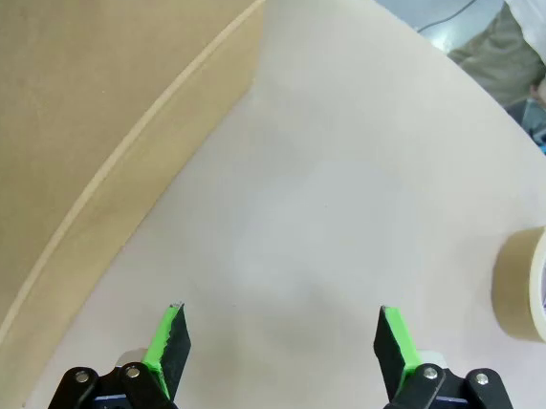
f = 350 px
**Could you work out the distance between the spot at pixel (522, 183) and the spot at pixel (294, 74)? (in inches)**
That's roughly 10.2 in.

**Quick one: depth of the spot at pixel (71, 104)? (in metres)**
Around 0.091 m.

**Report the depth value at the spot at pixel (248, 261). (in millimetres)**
247 mm.

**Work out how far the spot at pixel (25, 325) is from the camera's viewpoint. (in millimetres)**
The spot at pixel (25, 325) sits about 142 mm away.

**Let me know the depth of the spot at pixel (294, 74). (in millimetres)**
The spot at pixel (294, 74) sits about 281 mm away.

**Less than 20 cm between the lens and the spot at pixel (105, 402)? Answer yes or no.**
Yes

